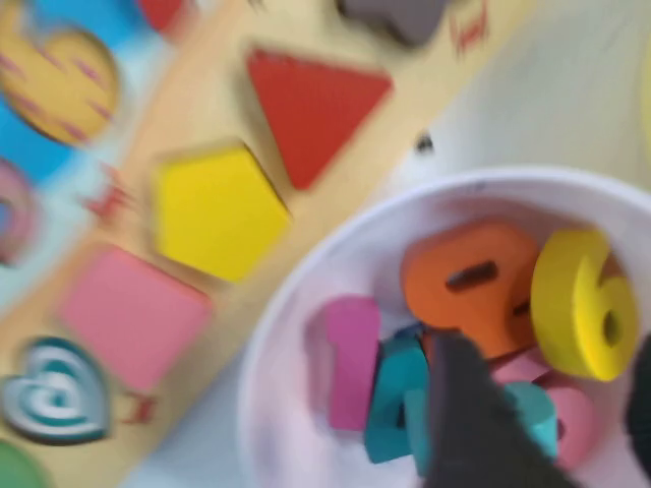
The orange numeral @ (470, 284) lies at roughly 7 inches from the camera.
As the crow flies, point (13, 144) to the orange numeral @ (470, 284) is 5 inches.
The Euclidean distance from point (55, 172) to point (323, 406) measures 4 inches.
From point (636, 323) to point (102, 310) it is 6 inches.
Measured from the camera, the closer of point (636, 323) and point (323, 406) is point (636, 323).
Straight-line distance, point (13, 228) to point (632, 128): 7 inches.
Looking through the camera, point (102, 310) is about 7 inches away.
